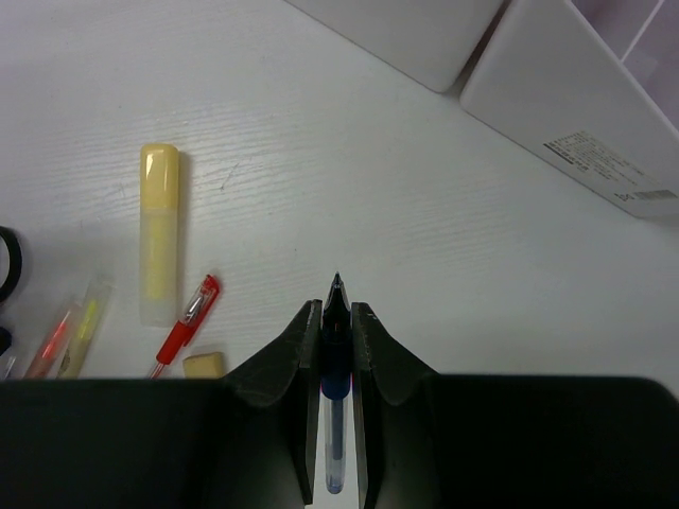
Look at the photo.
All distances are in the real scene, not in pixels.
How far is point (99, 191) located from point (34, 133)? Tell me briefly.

Just about 2.4 inches.

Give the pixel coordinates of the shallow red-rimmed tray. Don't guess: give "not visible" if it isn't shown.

not visible

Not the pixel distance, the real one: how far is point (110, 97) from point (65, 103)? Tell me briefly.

Just about 1.3 inches.

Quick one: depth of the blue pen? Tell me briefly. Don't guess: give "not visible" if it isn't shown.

Close to 6.3 inches.

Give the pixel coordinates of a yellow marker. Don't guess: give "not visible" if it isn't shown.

(160, 234)

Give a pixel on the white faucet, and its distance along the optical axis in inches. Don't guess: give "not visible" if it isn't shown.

not visible

